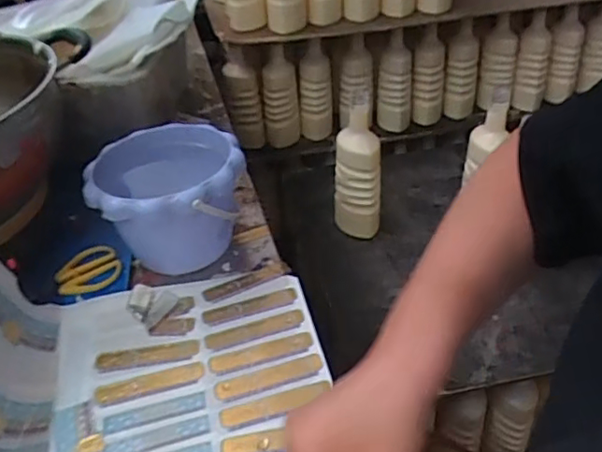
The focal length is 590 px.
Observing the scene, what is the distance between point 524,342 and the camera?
0.839 metres

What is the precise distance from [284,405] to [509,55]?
3.935ft

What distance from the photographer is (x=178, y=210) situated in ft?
1.760

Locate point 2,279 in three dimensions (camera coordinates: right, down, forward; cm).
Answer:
(-26.5, 4.7, 52.6)

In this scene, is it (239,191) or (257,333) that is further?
(239,191)

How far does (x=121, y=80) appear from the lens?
68.8cm

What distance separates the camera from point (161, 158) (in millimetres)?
664

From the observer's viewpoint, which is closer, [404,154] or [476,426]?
[476,426]

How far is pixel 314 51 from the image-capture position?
4.296 ft

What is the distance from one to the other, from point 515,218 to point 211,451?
0.284 meters

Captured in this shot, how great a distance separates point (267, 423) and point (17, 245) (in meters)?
0.322

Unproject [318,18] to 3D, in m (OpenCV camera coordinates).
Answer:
(0.037, -0.441, 1.261)

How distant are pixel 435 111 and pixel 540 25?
11.99 inches

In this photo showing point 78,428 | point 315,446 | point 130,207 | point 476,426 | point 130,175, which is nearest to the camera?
point 315,446

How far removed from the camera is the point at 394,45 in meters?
1.366

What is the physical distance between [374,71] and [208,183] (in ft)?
3.304

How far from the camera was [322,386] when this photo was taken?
496 millimetres

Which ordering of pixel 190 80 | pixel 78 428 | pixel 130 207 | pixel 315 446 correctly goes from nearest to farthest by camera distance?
1. pixel 315 446
2. pixel 78 428
3. pixel 130 207
4. pixel 190 80

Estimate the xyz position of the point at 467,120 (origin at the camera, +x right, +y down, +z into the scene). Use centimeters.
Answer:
(42.0, -26.6, 149.1)

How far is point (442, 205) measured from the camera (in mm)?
1180

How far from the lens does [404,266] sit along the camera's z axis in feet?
3.290

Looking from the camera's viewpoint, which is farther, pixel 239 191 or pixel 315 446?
pixel 239 191

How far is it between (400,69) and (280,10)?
1.069ft
